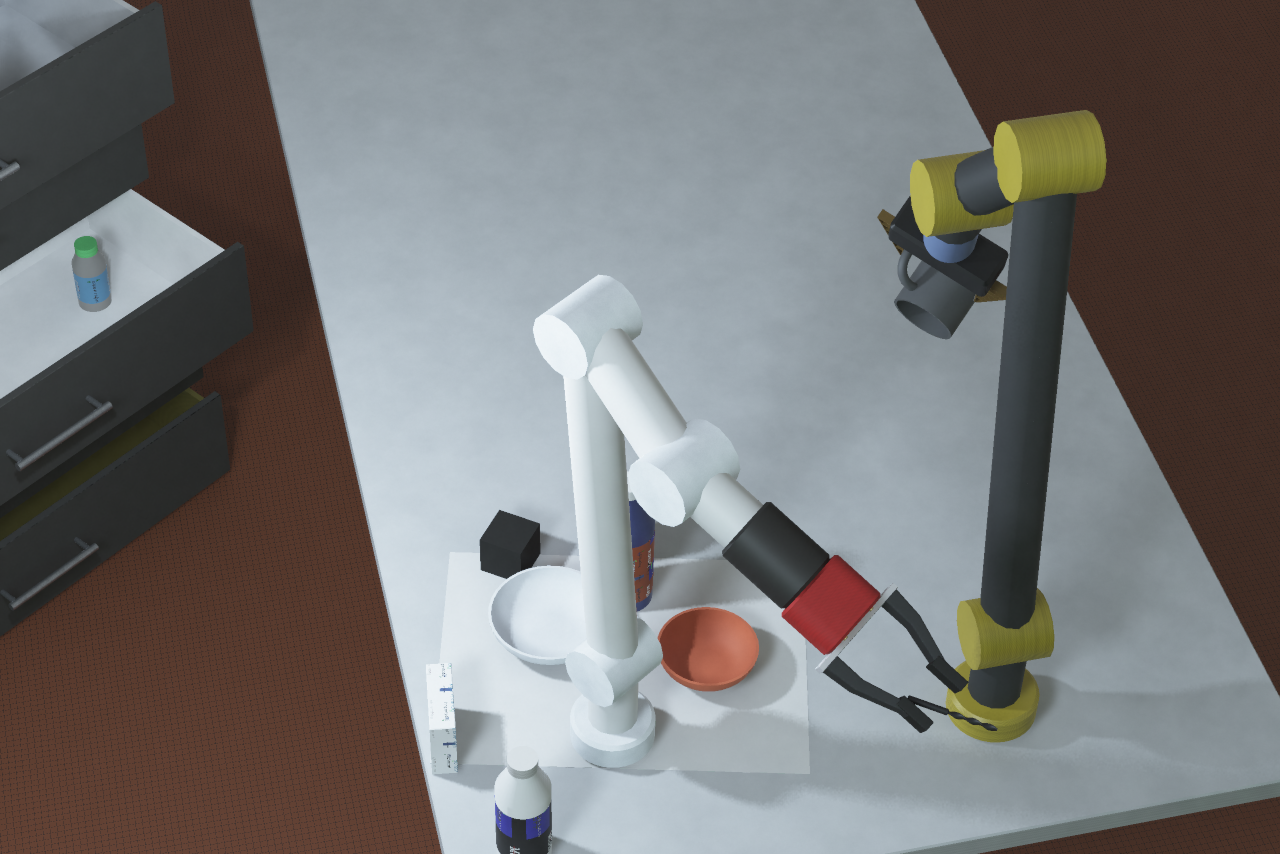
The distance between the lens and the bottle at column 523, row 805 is 250 cm.
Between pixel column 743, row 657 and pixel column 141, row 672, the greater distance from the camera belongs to pixel column 141, row 672.
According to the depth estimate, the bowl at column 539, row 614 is 281 cm from the camera.
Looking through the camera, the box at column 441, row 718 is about 262 cm away.
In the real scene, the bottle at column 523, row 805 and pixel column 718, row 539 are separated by 40 cm, point to point.
